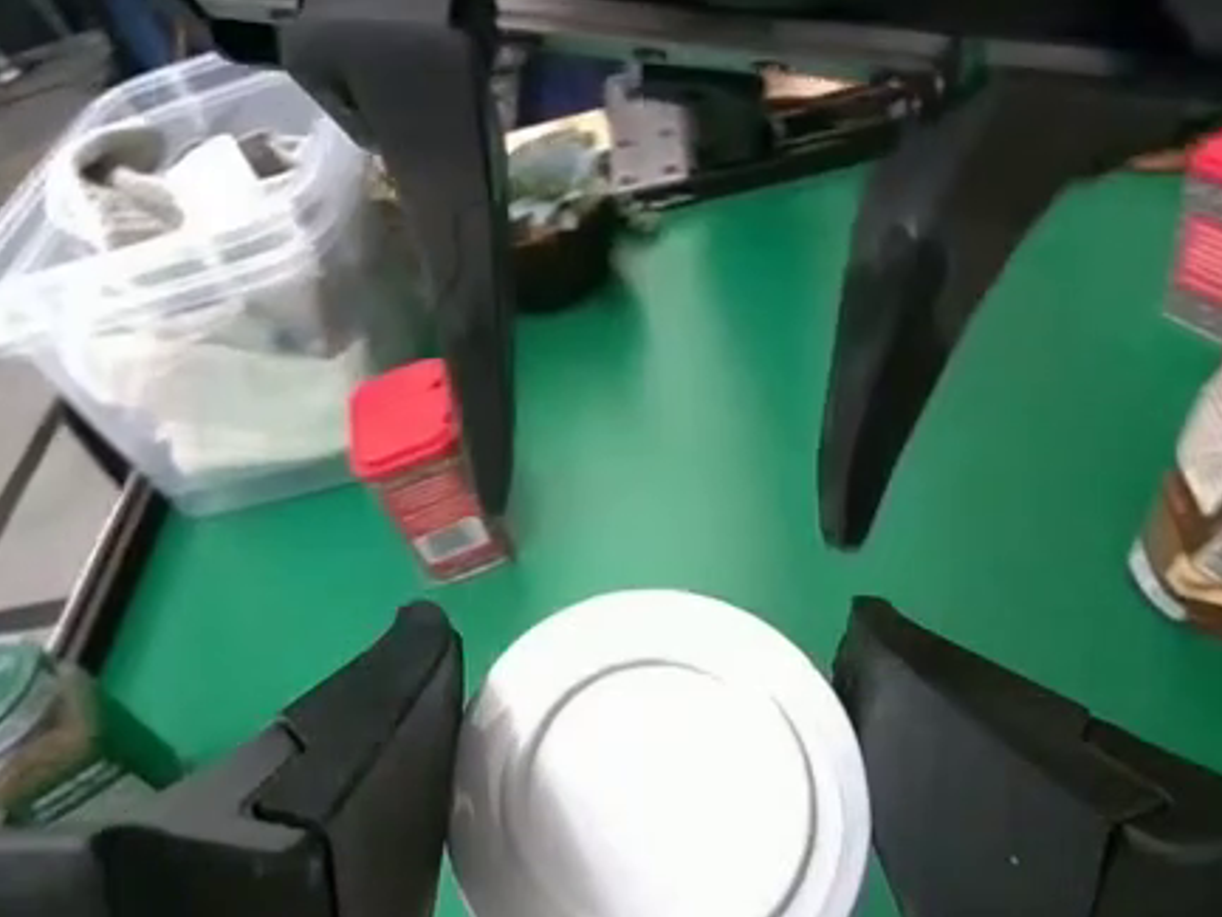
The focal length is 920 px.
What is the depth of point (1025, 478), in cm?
39.4
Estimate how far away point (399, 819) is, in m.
0.078
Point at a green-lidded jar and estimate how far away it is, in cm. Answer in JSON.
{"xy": [18, 718], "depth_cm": 31.1}
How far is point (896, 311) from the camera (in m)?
0.141
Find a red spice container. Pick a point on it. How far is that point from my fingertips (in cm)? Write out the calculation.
Where the fingertips would meet: at (647, 652), depth ≈ 11.0 cm
Red spice container: at (413, 466), depth ≈ 39.6 cm
Forward = object depth - fingertip depth = 39.6 - 11.0 = 28.6 cm
Right of the fingertips ≈ -7.4 cm
Down from the fingertips ≈ -3.0 cm
Total distance = √(forward² + right² + down²) = √(28.6² + (-7.4)² + (-3.0)²) = 29.7 cm
